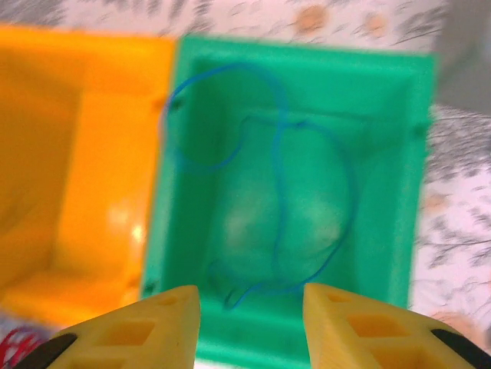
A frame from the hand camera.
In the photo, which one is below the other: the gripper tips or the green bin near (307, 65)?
the gripper tips
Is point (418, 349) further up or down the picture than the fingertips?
down
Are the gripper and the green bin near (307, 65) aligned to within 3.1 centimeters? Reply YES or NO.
NO
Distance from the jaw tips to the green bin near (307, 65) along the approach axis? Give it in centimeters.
8.0 centimeters
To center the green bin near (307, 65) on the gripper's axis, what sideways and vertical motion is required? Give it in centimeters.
right 2.7 centimeters, then up 6.3 centimeters
